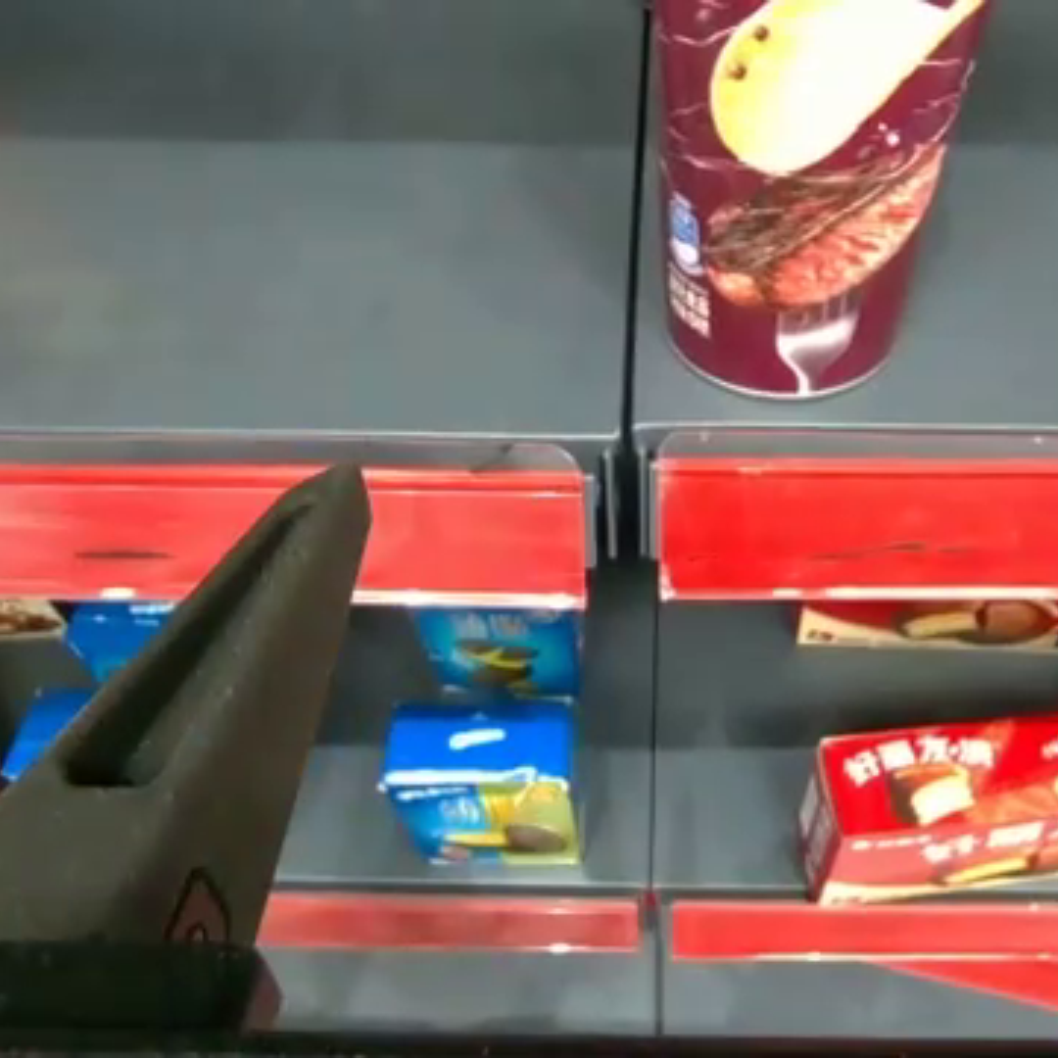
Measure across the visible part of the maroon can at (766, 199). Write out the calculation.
Physical size ≈ 6.1 cm
Edge pixels: (665, 199), (930, 199)
Size in the image = 930 - 665 = 265 px
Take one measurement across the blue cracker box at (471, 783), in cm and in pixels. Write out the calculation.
Physical size ≈ 10.2 cm
Edge pixels: (380, 783), (571, 783)
Size in the image = 571 - 380 = 191 px
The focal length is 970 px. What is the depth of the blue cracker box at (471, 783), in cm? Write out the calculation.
Depth = focal length × physical size / size in the image = 970 × 10.2 / 191 = 51.8 cm
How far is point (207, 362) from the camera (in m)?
0.28
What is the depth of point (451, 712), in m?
0.54
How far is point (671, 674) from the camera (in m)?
0.69
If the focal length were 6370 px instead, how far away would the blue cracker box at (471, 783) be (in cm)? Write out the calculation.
Depth = focal length × physical size / size in the image = 6370 × 10.2 / 191 = 340.2 cm
